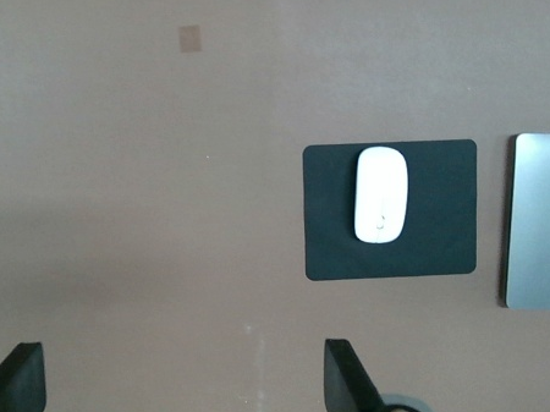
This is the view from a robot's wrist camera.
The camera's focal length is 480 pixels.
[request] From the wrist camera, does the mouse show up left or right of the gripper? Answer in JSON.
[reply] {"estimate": "right"}
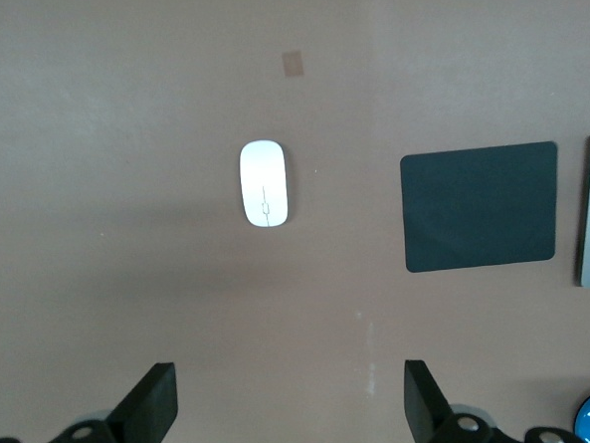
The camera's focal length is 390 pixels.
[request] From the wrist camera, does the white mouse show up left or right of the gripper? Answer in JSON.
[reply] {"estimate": "left"}
